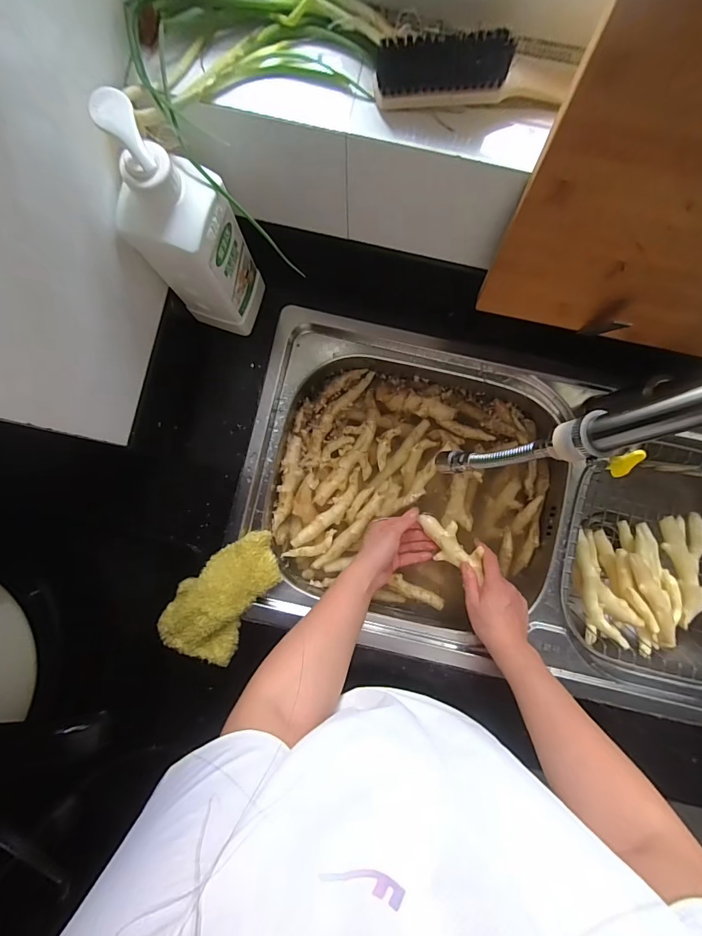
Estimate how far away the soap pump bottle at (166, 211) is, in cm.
41.3
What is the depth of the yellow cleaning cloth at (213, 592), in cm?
52.6
